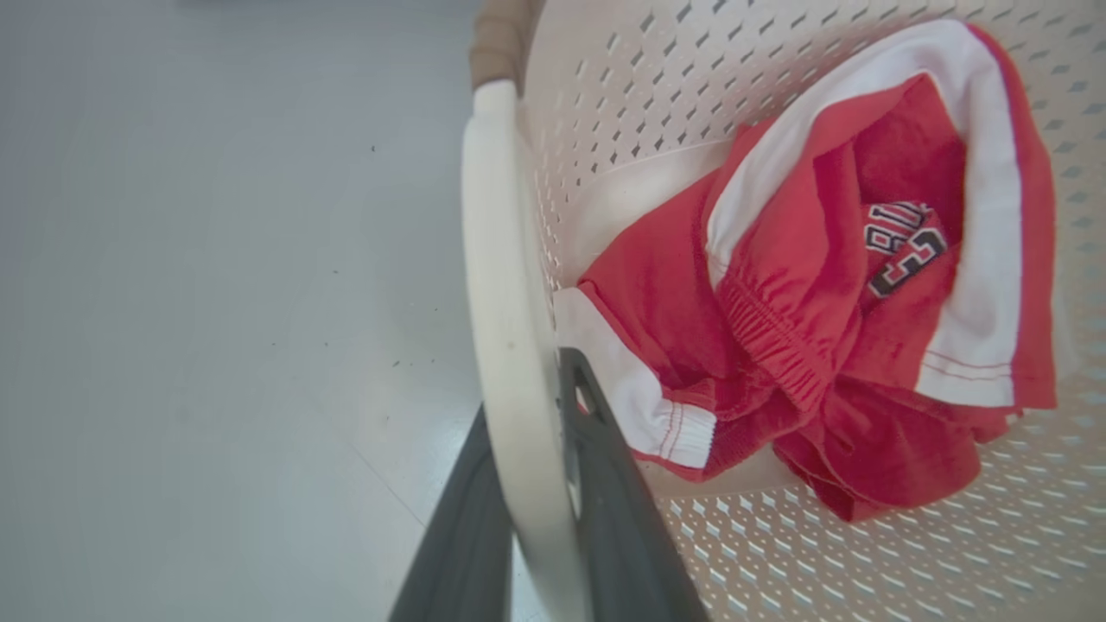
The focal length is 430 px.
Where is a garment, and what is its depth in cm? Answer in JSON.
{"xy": [812, 309], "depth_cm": 15.1}
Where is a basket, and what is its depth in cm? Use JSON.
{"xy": [646, 74], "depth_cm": 14.9}
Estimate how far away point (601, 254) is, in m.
0.195
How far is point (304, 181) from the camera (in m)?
0.223
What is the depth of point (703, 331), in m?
0.186
